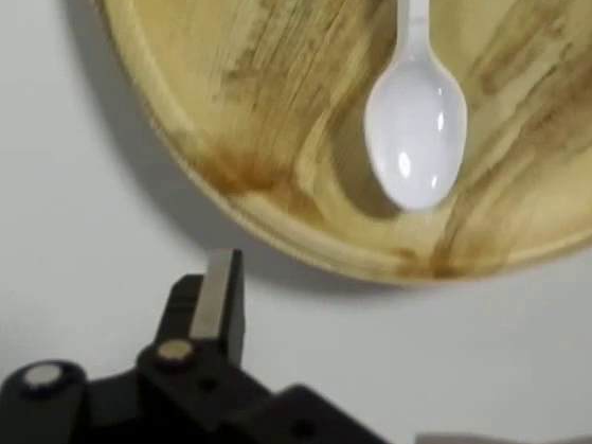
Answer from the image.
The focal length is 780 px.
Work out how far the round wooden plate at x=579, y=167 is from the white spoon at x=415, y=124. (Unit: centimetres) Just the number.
7.4
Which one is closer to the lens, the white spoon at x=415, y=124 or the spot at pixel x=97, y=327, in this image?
white spoon at x=415, y=124
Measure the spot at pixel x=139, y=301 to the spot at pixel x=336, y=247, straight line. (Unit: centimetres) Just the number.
9.6
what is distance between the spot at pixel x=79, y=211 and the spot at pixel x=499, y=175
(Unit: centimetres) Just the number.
16.7
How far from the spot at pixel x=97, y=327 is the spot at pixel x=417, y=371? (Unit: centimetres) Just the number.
16.1
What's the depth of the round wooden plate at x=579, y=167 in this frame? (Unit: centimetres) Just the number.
30.9
